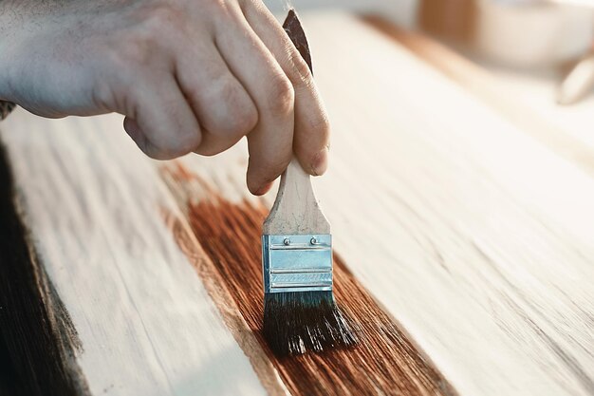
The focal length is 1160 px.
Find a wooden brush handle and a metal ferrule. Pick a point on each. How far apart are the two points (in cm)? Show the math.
Wooden brush handle: at (295, 179), depth ≈ 63.0 cm
Metal ferrule: at (297, 263), depth ≈ 62.7 cm
Gap in the image plane ≈ 4.6 cm
Depth gap = 63.0 - 62.7 = 0.3 cm
Straight-line distance = √(gap in the image plane² + depth gap²) = √(4.6² + 0.3²) = 4.6 cm
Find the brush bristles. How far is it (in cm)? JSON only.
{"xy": [305, 323], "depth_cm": 62.7}
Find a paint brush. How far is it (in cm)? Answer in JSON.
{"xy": [299, 260], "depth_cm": 62.8}
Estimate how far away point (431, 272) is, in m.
0.693
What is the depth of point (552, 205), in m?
0.762
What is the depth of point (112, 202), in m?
0.768
